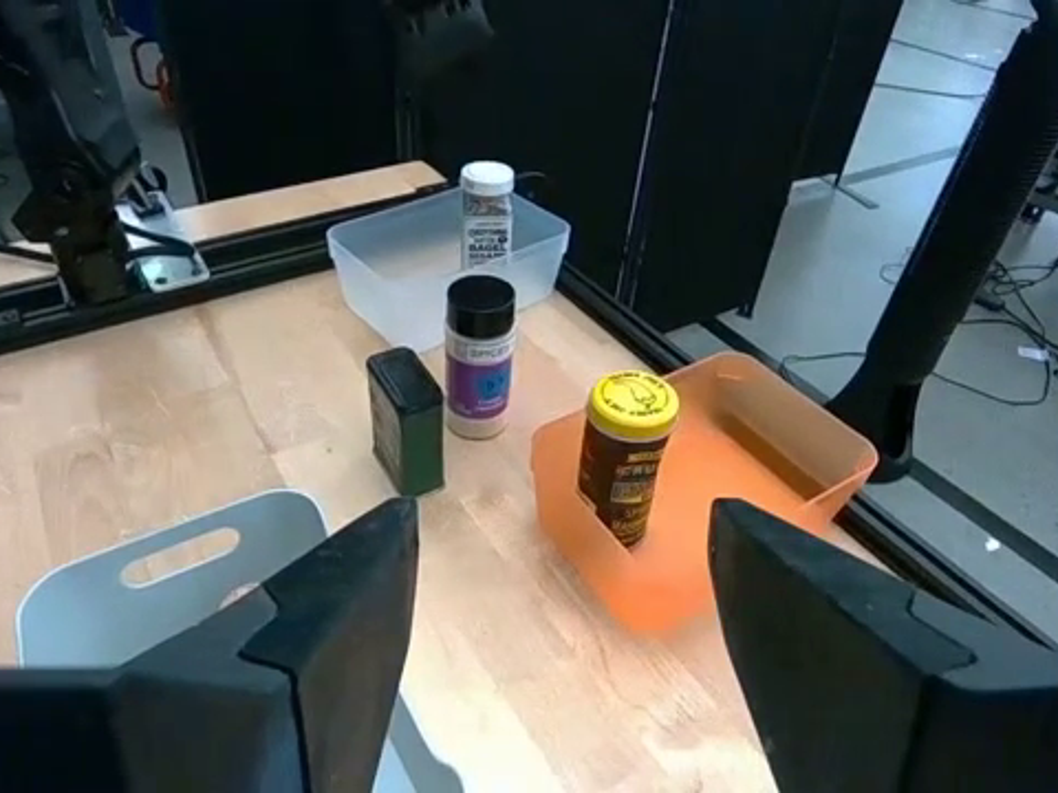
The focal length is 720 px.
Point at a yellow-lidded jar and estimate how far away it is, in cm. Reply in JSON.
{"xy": [631, 410], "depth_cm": 38.0}
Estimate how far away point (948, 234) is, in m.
1.338
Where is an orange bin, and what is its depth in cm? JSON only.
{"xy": [763, 450], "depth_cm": 49.8}
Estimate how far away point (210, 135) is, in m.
1.481
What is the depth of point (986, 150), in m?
1.248
